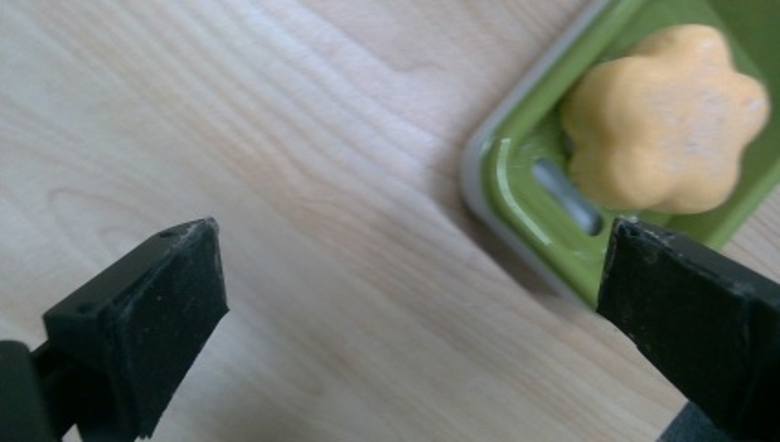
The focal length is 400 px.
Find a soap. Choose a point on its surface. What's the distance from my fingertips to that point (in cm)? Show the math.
Where the fingertips would meet: pixel (420, 244), depth: about 11.2 cm
Soap: pixel (666, 115), depth: about 12.9 cm
Ahead = object depth - fingertip depth = 12.9 - 11.2 = 1.7 cm
Right of the fingertips: about 8.1 cm
Down from the fingertips: about -4.1 cm
Straight-line distance = sqrt(ahead^2 + right^2 + down^2) = sqrt(1.7^2 + 8.1^2 + (-4.1)^2) = 9.2 cm
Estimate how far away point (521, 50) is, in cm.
16.2
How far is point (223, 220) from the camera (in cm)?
15.2
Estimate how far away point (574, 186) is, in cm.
15.7
